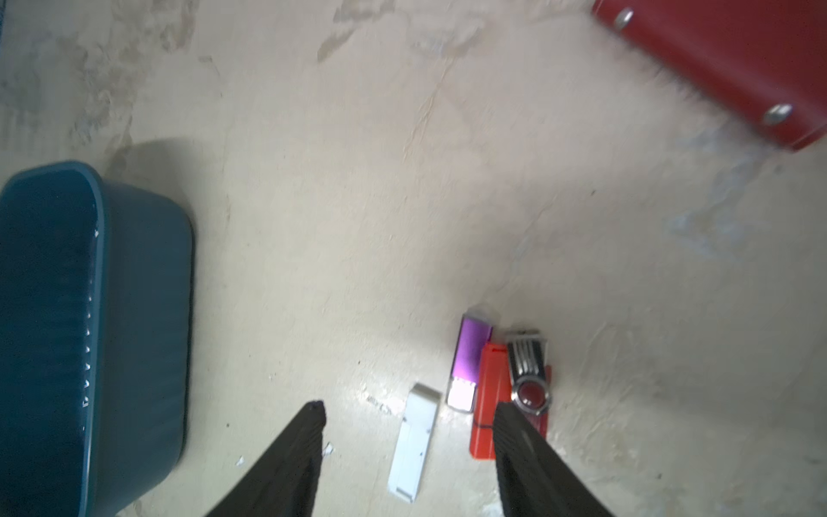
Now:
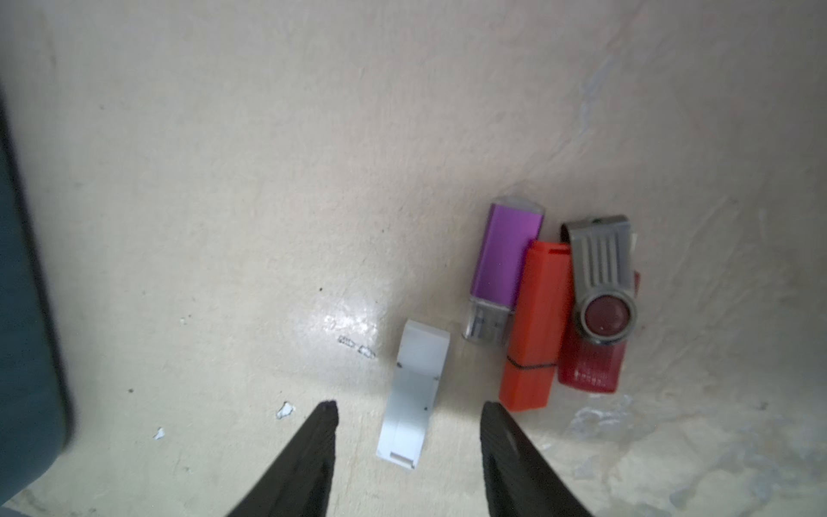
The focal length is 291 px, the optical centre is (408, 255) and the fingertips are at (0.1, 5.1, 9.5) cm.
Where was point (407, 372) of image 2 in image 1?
[409, 425]
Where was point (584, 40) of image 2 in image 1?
[512, 228]
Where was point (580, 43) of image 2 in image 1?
[510, 229]
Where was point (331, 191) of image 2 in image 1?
[370, 300]
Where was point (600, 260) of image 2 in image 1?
[524, 357]
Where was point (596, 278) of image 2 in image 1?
[523, 369]
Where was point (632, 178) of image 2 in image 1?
[547, 306]
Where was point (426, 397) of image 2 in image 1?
[421, 445]
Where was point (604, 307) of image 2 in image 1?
[529, 389]
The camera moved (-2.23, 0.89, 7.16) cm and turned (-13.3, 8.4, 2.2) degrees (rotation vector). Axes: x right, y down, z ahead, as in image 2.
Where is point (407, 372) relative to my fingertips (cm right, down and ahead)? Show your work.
Match in image 1: (409, 425)
Lens distortion: small
Corrected for the turn = (409, 425) rotated by (13.3, -8.4, -2.2) degrees = (373, 345)
Parallax in x = 373 − 407 = -34 px
Pixels from centre = 373 − 408 = -35 px
Depth = (focal length × move right − pixels from centre × move ahead) / parallax = (291 × (-2.23) − (-35) × 7.16) / (-34) = (-648.93 − (-250.6)) / (-34) = -398.33 / (-34) = 11.7 cm
Right of the camera ≈ -0.1 cm
Down from the camera ≈ 4.4 cm
From the fingertips = (right, down, depth) − fingertips = (-0.1, 4.4, 11.7) − (0.1, 5.1, 9.5) = (-0.2, -0.7, 2.2) cm
Would closing now pinch that exact spot? no
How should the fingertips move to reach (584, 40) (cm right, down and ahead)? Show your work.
Match in image 1: (512, 228)
Lens distortion: small
Corrected for the turn = (512, 228) rotated by (13.3, -8.4, -2.2) degrees = (467, 156)
Parallax in x = 467 − 584 = -117 px
Pixels from centre = 467 − 408 = 59 px
Depth = (focal length × move right − pixels from centre × move ahead) / parallax = (291 × (-2.23) − 59 × 7.16) / (-117) = (-648.93 − 422.44) / (-117) = -1071.37 / (-117) = 9.2 cm
Right of the camera ≈ 5.6 cm
Down from the camera ≈ -6.3 cm
From the fingertips = (right, down, depth) − fingertips = (5.6, -6.3, 9.2) − (0.1, 5.1, 9.5) = (5.5, -11.4, -0.3) cm
Would closing now pinch that exact spot? no
